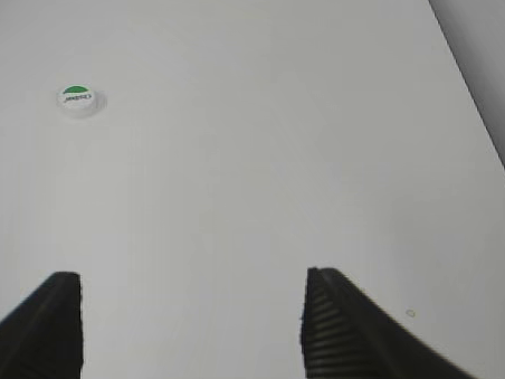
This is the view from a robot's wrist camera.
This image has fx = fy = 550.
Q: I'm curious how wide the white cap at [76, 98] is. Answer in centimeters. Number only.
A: 3.5
